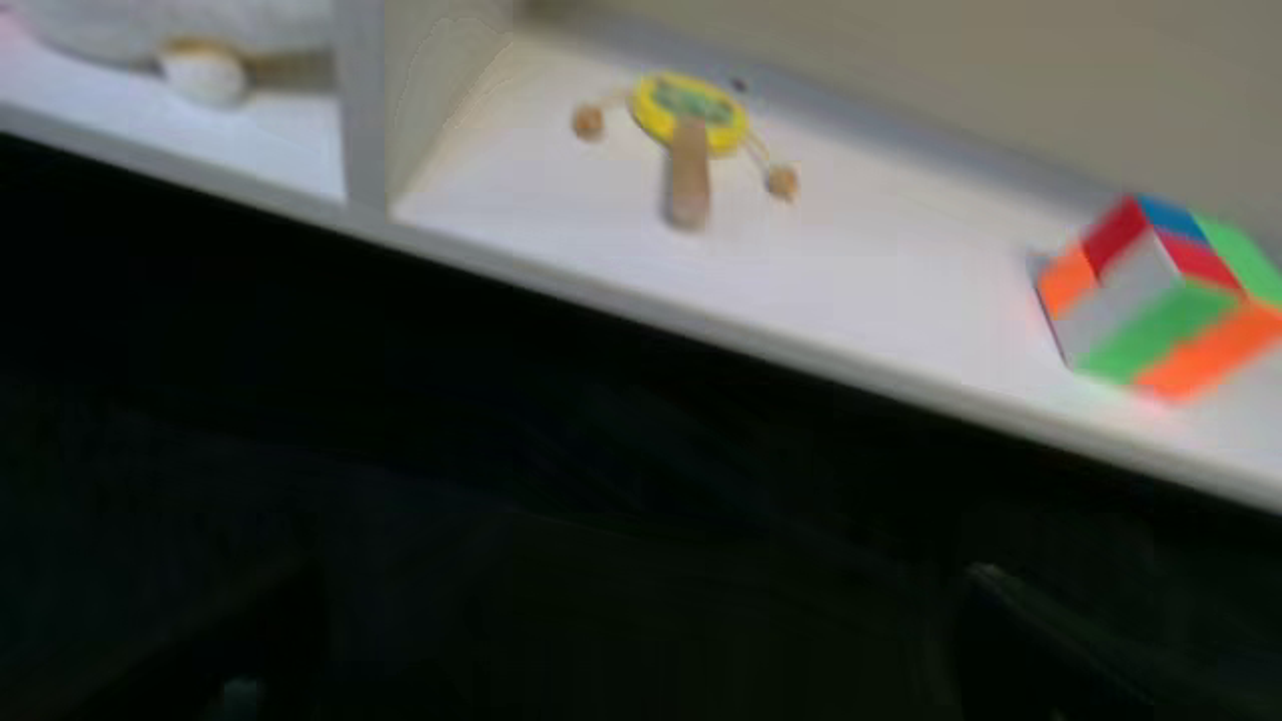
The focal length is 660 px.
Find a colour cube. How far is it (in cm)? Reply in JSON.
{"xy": [1158, 295], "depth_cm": 21.6}
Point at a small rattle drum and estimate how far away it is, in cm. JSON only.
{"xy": [690, 123], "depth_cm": 26.8}
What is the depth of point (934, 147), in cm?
33.6
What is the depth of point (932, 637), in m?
0.26
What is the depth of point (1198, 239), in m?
0.23
